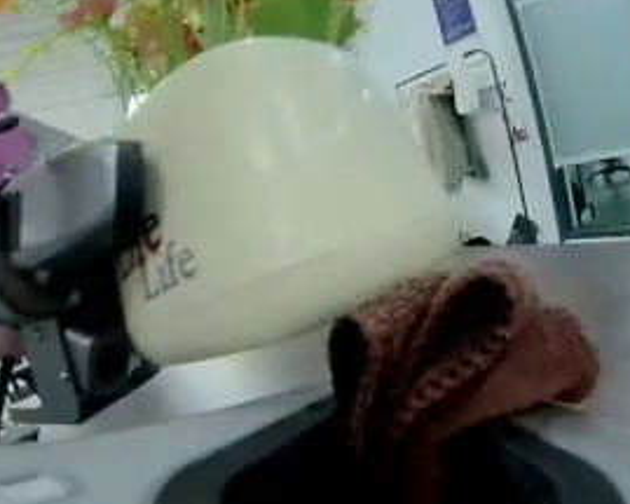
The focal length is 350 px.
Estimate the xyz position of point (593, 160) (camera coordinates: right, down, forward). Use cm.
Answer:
(190.7, -60.4, 191.0)

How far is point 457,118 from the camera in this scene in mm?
2143

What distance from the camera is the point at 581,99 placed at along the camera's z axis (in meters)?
1.816

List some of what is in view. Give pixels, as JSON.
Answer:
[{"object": "pot", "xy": [265, 188]}, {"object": "brown knitted cloth", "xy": [450, 364]}]

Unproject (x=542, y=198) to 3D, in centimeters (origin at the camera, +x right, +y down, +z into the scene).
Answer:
(160.7, -36.1, 216.6)

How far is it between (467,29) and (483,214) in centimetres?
135.5

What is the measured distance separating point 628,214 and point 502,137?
1.166m

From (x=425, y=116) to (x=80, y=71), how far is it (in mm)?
3221

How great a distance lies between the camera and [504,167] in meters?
2.099

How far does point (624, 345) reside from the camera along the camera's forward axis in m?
0.247

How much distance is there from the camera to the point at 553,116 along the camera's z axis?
6.640ft

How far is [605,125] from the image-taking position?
1746mm

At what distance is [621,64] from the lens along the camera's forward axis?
59.28 inches

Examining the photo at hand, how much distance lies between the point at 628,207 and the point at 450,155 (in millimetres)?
1432

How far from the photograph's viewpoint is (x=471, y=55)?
6.293 feet
